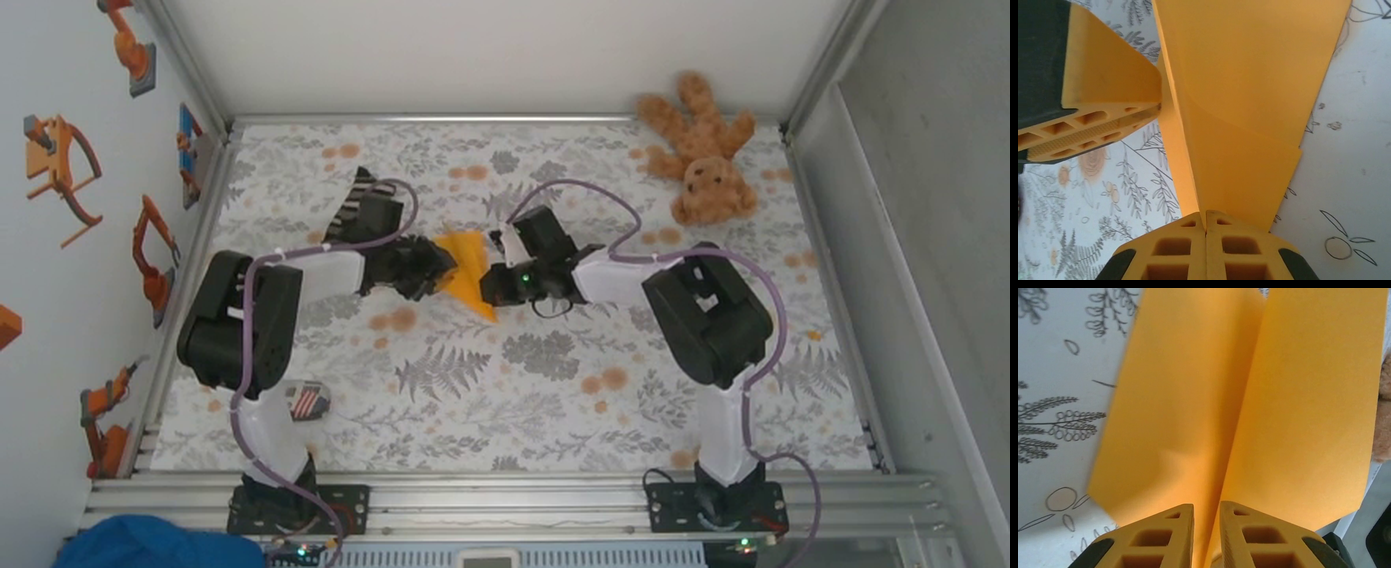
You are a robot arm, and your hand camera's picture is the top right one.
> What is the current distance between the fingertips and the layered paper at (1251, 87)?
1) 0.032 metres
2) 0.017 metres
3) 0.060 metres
3
